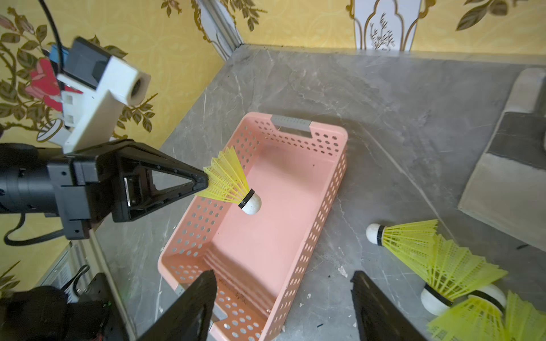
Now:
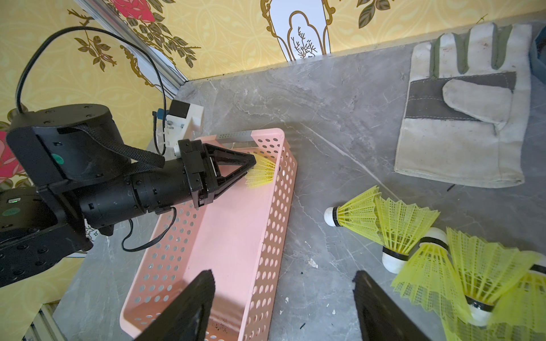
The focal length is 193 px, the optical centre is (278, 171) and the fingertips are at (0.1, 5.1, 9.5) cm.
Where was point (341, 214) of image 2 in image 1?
[388, 235]
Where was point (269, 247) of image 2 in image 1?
[306, 245]
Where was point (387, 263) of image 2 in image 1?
[426, 301]
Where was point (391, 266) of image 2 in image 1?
[430, 306]
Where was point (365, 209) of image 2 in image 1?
[419, 242]
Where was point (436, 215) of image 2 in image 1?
[501, 275]
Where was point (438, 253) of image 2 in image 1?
[492, 314]
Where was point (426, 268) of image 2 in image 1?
[477, 327]
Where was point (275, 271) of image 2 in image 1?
[304, 266]
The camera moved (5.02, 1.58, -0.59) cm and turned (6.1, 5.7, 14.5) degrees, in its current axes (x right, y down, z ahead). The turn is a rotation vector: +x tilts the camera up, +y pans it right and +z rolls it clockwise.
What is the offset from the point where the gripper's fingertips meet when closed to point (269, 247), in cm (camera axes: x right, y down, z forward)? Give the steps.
In image 1: (306, 245)
Lens distortion: small
Corrected for the turn = (306, 245) rotated by (-6.1, -5.7, -14.5) degrees = (308, 261)
Disparity in x = 308 − 269 = 39 px
Pixels from centre = 308 − 278 = 30 px
Depth = (focal length × move right − pixels from centre × move ahead) / disparity = (193 × 5.02 − 30 × (-0.59)) / 39 = (968.86 − (-17.7)) / 39 = 986.56 / 39 = 25.3 cm
Right of the camera ≈ -1.2 cm
Down from the camera ≈ 9.3 cm
Offset = (right, down, depth) − fingertips = (-1.2, 9.3, 25.3) − (0.1, 5.1, 9.5) = (-1.3, 4.2, 15.8) cm
Between the fingers? no
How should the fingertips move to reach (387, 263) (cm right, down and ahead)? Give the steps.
In image 1: (426, 301)
Lens distortion: small
Corrected for the turn = (426, 301) rotated by (-6.1, -5.7, -14.5) degrees = (435, 281)
Disparity in x = 435 − 387 = 48 px
Pixels from centre = 435 − 278 = 157 px
Depth = (focal length × move right − pixels from centre × move ahead) / disparity = (193 × 5.02 − 157 × (-0.59)) / 48 = (968.86 − (-92.63)) / 48 = 1061.49 / 48 = 22.1 cm
Right of the camera ≈ 12.4 cm
Down from the camera ≈ 9.8 cm
Offset = (right, down, depth) − fingertips = (12.4, 9.8, 22.1) − (0.1, 5.1, 9.5) = (12.3, 4.7, 12.6) cm
Between the fingers? no
